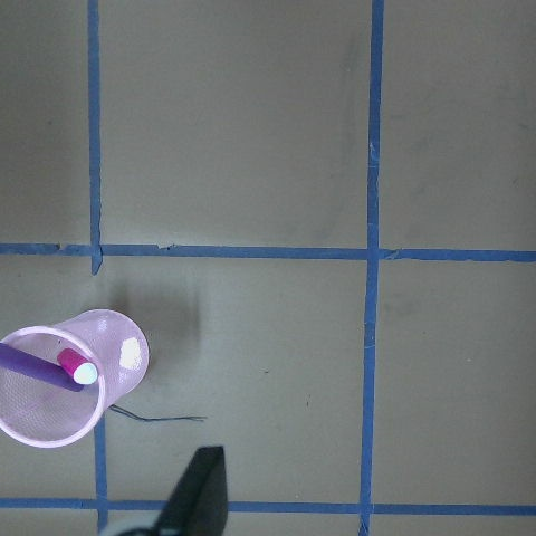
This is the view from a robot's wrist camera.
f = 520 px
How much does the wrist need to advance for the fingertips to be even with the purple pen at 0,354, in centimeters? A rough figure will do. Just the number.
18

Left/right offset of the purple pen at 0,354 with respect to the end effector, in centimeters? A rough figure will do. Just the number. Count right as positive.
-24

